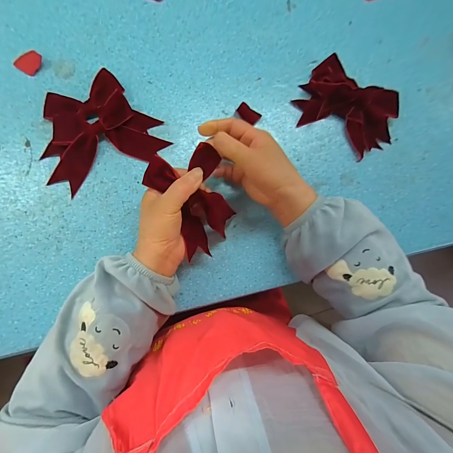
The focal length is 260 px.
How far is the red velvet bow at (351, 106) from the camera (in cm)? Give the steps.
Endpoints: (299, 86), (390, 143)
True size ≈ 15.4 cm
Size in pixels = √((390 − 299)² + (143 − 86)²) = 107 px
Distance from the camera = focal length × true size / size in pixels = 260 × 15.4 / 107 = 37.4 cm
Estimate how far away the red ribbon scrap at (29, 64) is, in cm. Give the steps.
Endpoints: (18, 57), (39, 70)
True size ≈ 3.6 cm
Size in pixels = √((39 − 18)² + (70 − 57)²) = 25 px
Distance from the camera = focal length × true size / size in pixels = 260 × 3.6 / 25 = 37.4 cm
